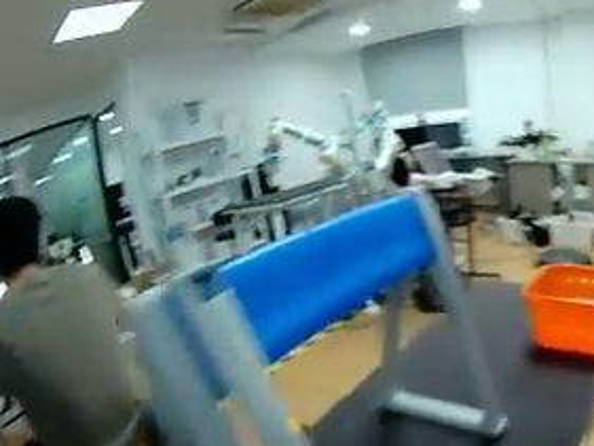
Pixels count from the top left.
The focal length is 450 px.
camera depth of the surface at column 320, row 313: 30.8 cm
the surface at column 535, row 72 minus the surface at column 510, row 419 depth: 420.1 cm
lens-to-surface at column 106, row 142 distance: 546.7 cm
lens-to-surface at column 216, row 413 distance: 23.3 cm
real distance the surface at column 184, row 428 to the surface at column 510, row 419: 38.3 cm
